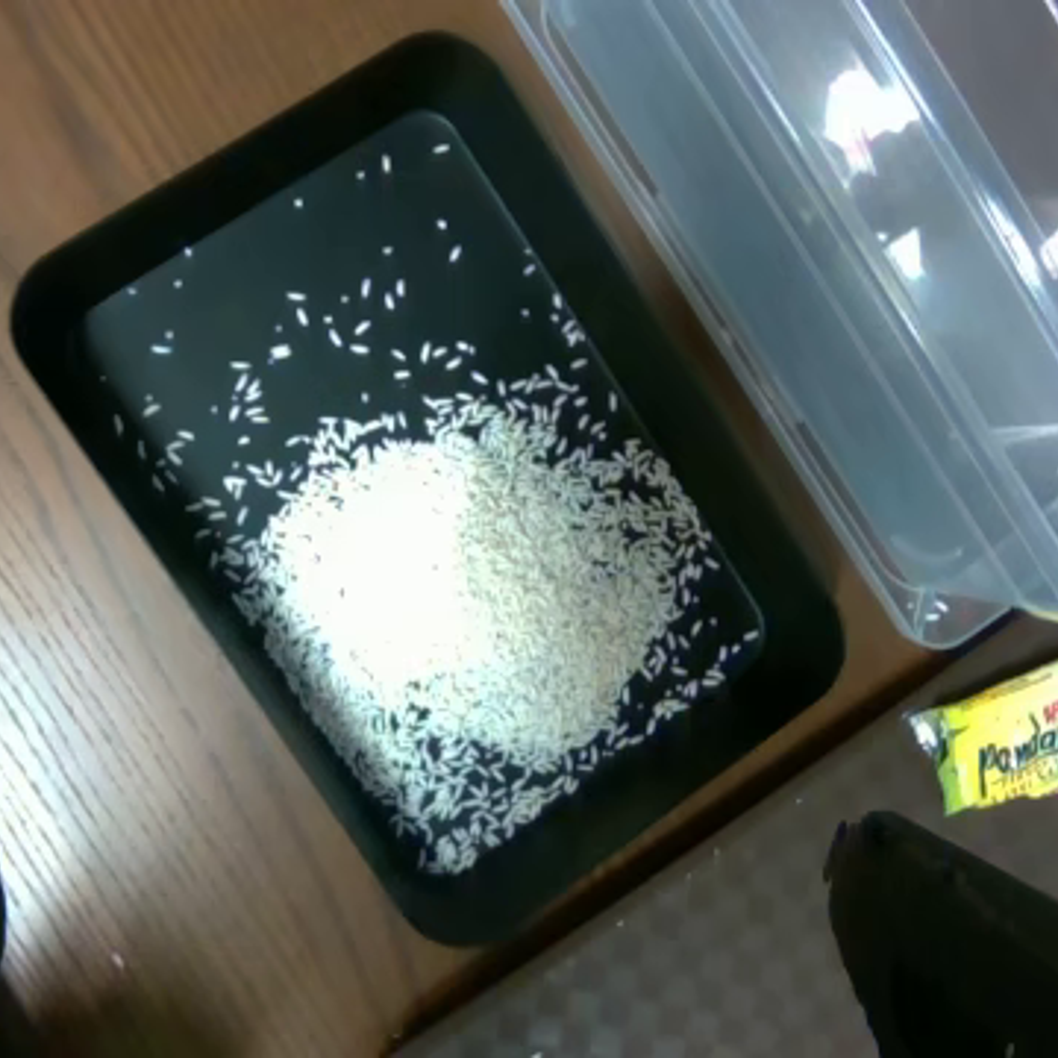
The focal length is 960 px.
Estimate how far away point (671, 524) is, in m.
0.368
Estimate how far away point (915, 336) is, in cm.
27.9
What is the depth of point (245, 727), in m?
0.346
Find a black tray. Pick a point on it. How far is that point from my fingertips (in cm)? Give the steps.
Where the fingertips would meet: pixel (400, 868), depth ≈ 9.5 cm
Black tray: pixel (433, 74), depth ≈ 34.5 cm
Forward = object depth - fingertip depth = 34.5 - 9.5 = 25.0 cm
Right of the fingertips ≈ 0.9 cm
Down from the fingertips ≈ -19.9 cm
Total distance = sqrt(forward^2 + right^2 + down^2) = sqrt(25.0^2 + 0.9^2 + (-19.9)^2) = 32.0 cm
